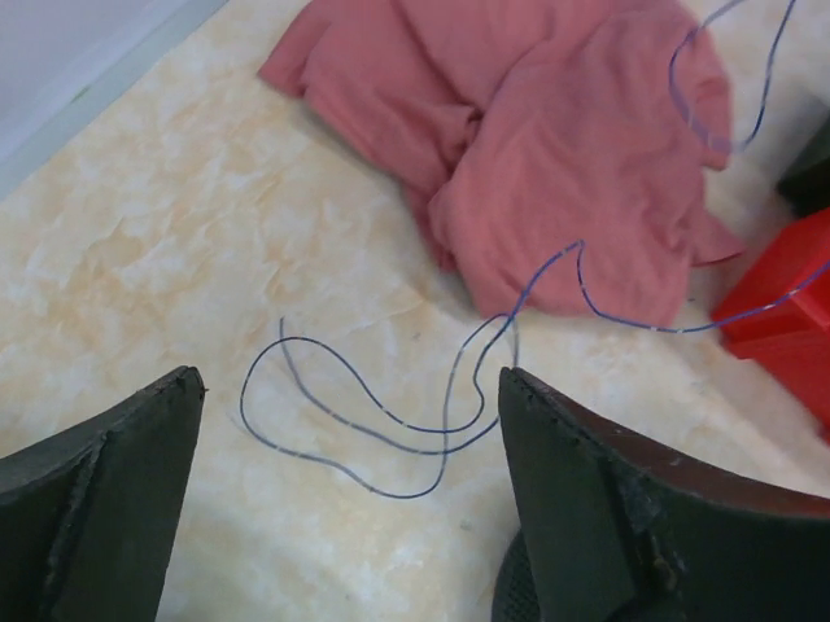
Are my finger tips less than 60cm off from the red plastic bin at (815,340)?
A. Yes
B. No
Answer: A. Yes
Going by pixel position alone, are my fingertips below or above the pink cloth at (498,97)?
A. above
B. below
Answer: B. below
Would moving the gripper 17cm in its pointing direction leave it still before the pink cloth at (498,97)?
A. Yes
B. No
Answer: A. Yes
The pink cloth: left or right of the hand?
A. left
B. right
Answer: B. right
